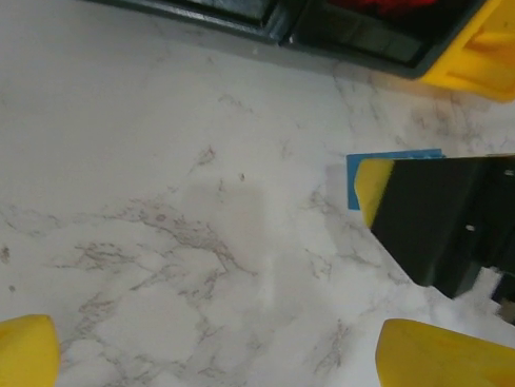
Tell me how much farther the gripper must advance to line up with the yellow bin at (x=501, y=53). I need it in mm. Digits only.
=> 262
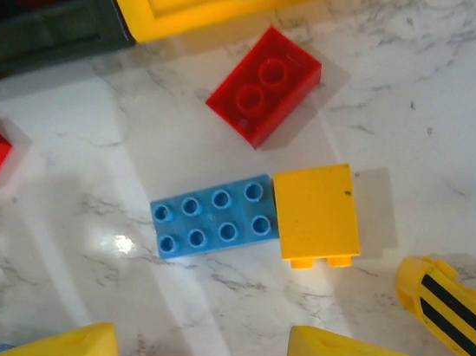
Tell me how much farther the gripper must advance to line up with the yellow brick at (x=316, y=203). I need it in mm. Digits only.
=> 62
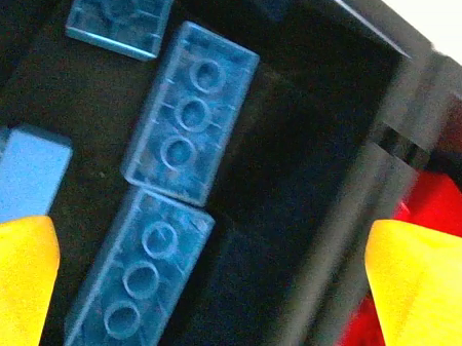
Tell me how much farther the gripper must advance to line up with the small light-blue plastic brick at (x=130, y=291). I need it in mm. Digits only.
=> 27
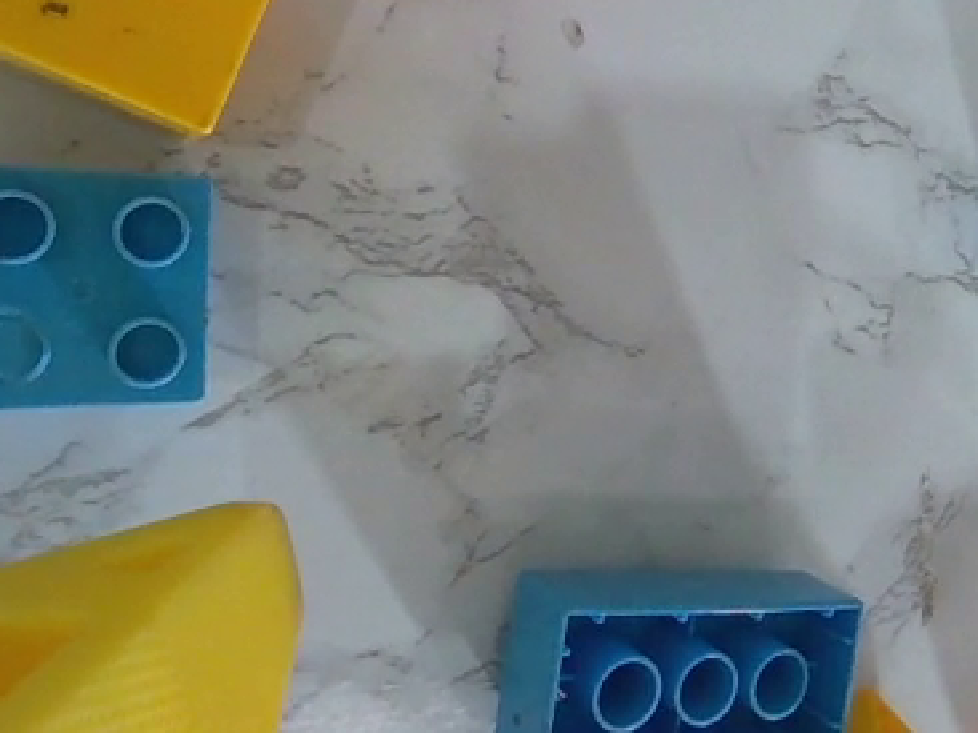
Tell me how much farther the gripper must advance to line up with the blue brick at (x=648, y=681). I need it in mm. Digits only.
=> 49
